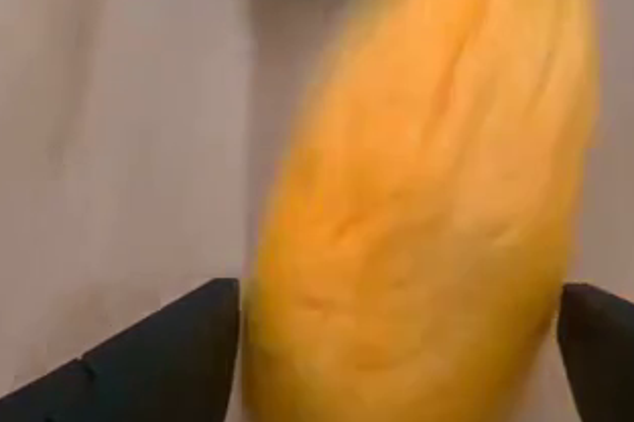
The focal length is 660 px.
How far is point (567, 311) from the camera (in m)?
0.104
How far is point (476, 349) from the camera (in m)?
0.100
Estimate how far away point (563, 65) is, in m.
0.117
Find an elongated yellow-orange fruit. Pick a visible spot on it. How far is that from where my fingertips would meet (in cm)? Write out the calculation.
Where the fingertips would meet: pixel (415, 305), depth ≈ 10.9 cm
Elongated yellow-orange fruit: pixel (417, 232), depth ≈ 10.1 cm
Ahead = object depth − fingertip depth = 10.1 − 10.9 = -0.8 cm
Right of the fingertips ≈ 0.0 cm
Down from the fingertips ≈ -1.3 cm
Straight-line distance = √(ahead² + right² + down²) = √((-0.8)² + 0.0² + (-1.3)²) = 1.5 cm
